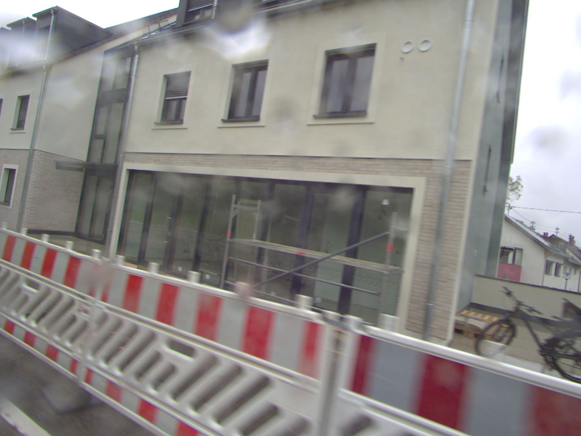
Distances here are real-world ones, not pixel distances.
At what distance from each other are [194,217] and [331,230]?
5.83 meters

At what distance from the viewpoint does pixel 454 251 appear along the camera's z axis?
5480 mm

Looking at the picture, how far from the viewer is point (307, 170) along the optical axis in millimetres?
7103

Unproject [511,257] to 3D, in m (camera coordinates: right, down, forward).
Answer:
(20.73, 3.52, 32.81)

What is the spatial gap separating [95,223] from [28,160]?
10.5 feet

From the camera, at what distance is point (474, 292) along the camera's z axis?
452 inches

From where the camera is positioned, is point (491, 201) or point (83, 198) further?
point (83, 198)

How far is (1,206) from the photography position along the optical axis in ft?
47.9

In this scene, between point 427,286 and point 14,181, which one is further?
point 14,181

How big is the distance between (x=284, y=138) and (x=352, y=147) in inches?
62.6

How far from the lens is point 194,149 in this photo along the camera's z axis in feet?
29.6

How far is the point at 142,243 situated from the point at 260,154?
4439 mm

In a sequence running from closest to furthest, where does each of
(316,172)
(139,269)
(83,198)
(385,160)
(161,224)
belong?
(385,160), (316,172), (139,269), (161,224), (83,198)

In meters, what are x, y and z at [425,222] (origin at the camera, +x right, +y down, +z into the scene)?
(2.20, 0.06, 5.77)

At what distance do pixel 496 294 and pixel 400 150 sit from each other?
25.1 feet

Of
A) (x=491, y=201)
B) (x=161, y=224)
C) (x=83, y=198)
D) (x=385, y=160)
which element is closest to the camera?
(x=385, y=160)

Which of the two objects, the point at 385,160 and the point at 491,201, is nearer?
the point at 385,160

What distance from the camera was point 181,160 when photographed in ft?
30.3

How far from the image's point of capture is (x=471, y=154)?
18.1 ft

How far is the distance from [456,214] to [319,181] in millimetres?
2556

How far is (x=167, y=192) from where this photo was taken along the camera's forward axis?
458 inches

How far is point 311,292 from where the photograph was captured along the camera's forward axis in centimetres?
990

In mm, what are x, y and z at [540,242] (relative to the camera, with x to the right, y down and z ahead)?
(22517, 2157, 31388)
